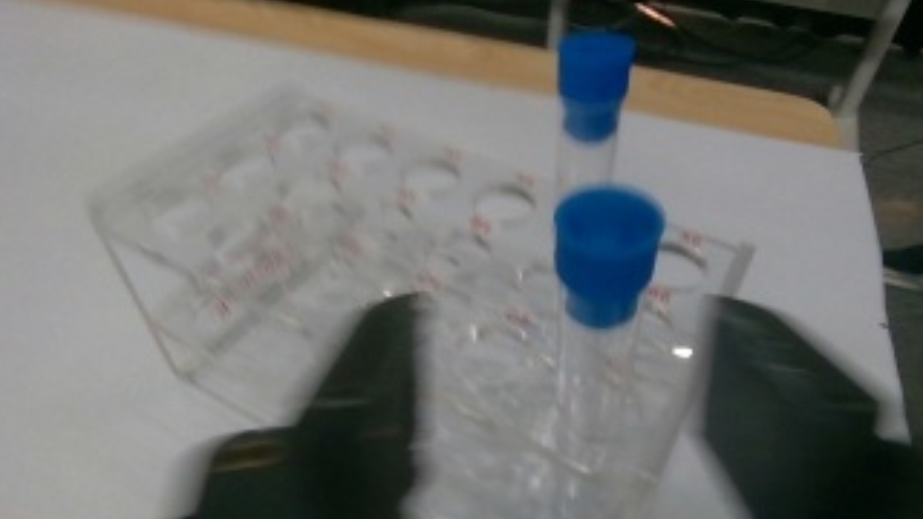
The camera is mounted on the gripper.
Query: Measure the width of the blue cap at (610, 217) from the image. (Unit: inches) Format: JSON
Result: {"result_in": 0.6}
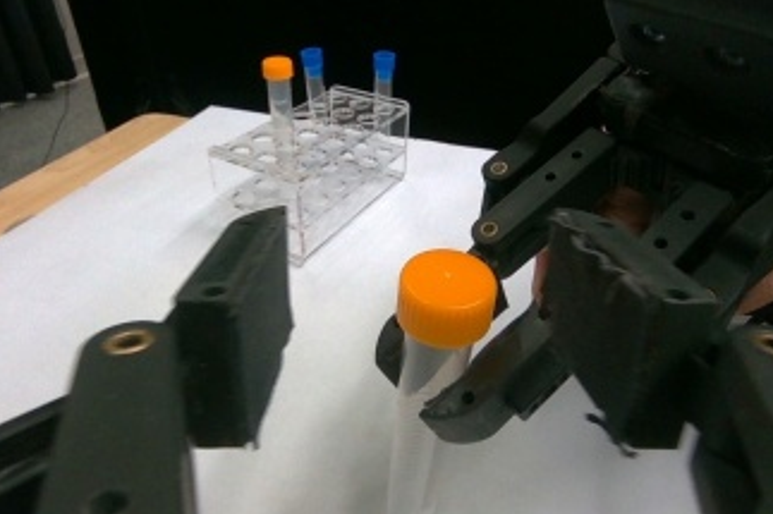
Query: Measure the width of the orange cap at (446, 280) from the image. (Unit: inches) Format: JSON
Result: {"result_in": 0.8}
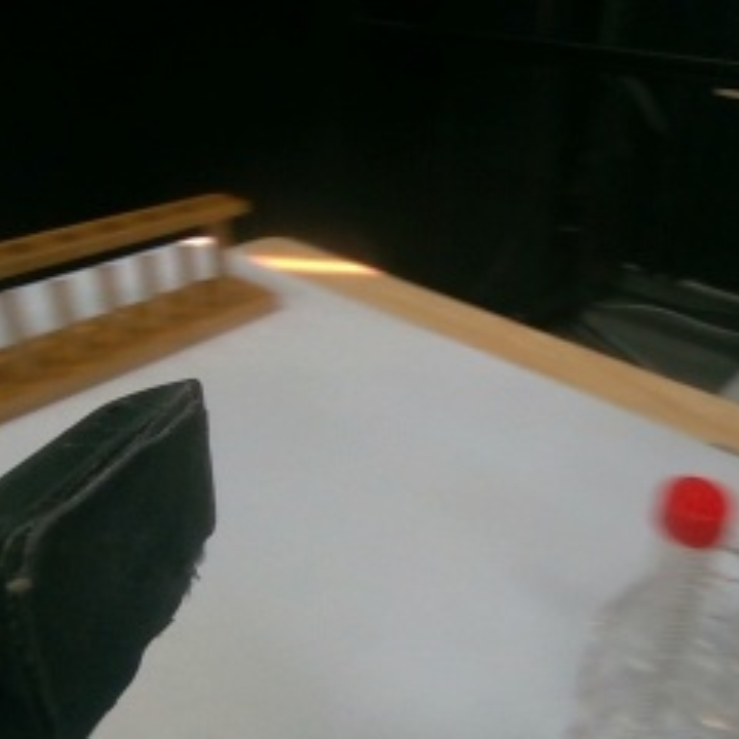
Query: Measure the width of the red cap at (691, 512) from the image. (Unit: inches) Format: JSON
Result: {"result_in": 0.7}
